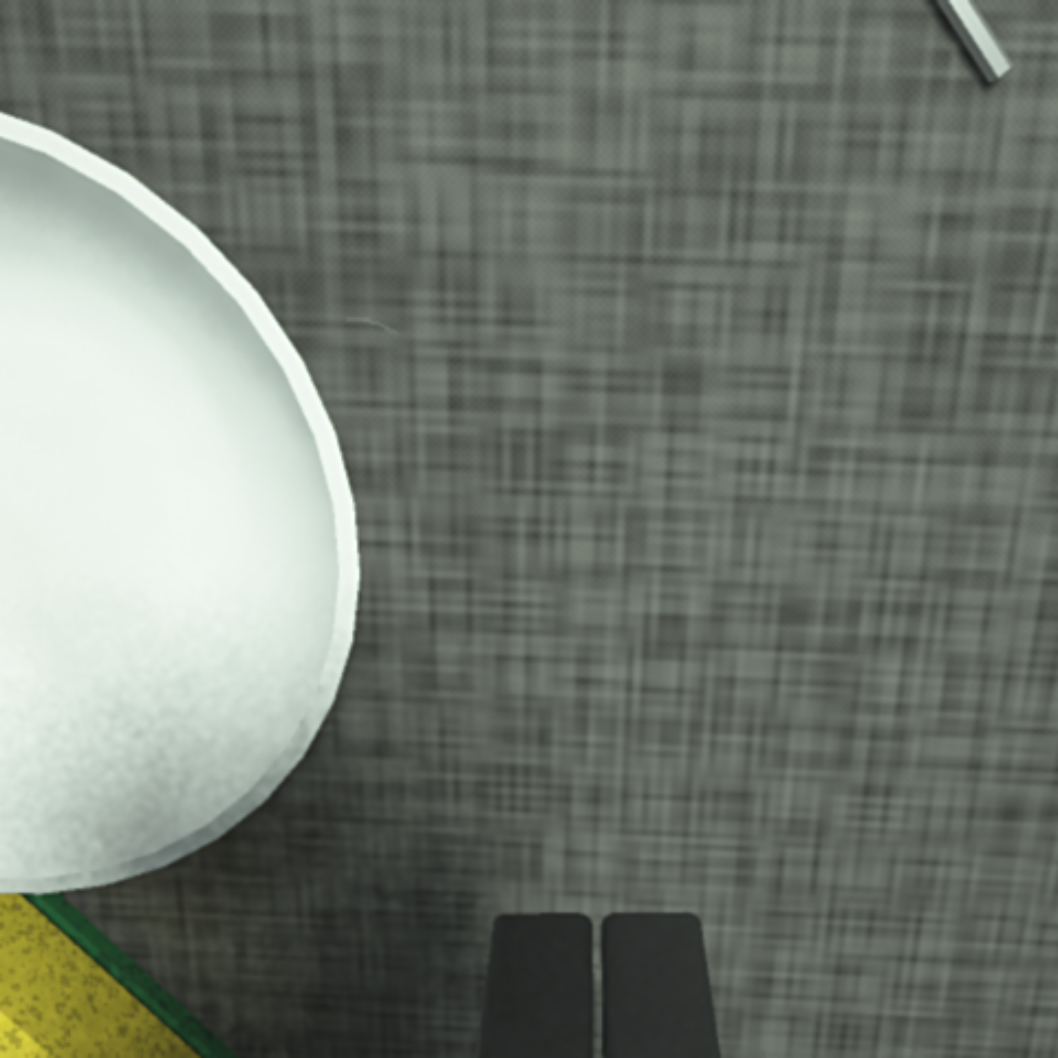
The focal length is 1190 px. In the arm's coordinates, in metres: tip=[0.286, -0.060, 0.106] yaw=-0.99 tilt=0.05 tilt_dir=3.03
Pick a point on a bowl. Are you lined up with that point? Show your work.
Bowl: pixel (84, 519)
Spot straight below the gripper: (611, 600)
Offset right in the image ~ -0.092 m
Offset up in the image ~ 0.016 m
Image right, in the arm's axes = (cos(yaw), sin(yaw)) = (cos(-0.99), sin(-0.99)) = (0.549, -0.836)
Image up, in the arm's axes = (-sin(yaw), cos(yaw)) = (0.836, 0.549)
Move = offset right * image right + offset up * image up = -0.092 * (0.549, -0.836) + 0.016 * (0.836, 0.549) = (-0.037, 0.086) m
New position = tip + move = (0.286, -0.060) + (-0.037, 0.086) = (0.249, 0.026) m
Length of the move = sqrt((-0.037)**2 + 0.086**2) = 0.094 m
Lined up (within 0.02 m)? 0.094 >= 0.02, so no
